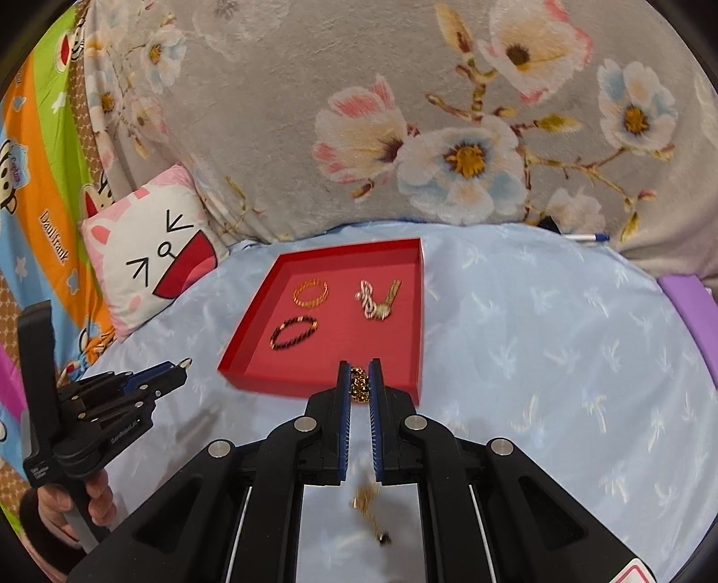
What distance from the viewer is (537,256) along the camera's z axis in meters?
0.354

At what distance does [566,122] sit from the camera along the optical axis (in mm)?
252

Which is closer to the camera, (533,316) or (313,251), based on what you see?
(533,316)

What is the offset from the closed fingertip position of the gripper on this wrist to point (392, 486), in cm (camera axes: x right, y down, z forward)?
(2.8, 13.2, 8.3)

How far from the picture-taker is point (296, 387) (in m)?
0.283

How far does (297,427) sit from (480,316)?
1.019 feet

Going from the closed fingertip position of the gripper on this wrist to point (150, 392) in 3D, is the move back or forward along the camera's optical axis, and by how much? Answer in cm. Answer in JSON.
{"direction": "forward", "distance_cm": 2.9}

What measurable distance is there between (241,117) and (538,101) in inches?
19.41

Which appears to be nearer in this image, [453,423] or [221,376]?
[453,423]

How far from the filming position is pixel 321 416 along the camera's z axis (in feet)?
0.271

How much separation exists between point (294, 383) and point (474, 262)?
0.297 metres

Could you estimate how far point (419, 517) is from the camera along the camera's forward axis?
183 millimetres

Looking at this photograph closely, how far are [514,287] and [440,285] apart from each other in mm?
108

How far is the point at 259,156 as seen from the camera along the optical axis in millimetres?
464

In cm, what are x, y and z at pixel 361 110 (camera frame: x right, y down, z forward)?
(0.2, -29.3, 35.4)

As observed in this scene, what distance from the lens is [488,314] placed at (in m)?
0.330

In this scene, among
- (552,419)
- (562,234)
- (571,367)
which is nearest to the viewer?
(552,419)

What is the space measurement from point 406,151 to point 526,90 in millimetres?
222

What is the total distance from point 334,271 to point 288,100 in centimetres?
30.9

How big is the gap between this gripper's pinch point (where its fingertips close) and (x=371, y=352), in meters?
0.209

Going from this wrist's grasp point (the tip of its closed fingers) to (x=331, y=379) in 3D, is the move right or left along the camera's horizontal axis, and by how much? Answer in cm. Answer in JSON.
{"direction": "left", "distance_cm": 3.5}

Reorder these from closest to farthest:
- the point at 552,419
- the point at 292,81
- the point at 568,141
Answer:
the point at 552,419 → the point at 568,141 → the point at 292,81

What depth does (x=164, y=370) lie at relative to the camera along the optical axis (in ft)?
0.644

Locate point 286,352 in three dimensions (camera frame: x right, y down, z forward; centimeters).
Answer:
(-10.1, 6.9, 36.6)

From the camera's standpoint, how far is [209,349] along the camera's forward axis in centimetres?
40.8

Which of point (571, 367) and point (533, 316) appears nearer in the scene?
point (571, 367)

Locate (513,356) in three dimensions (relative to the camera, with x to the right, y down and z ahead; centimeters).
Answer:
(17.6, 6.3, 28.2)
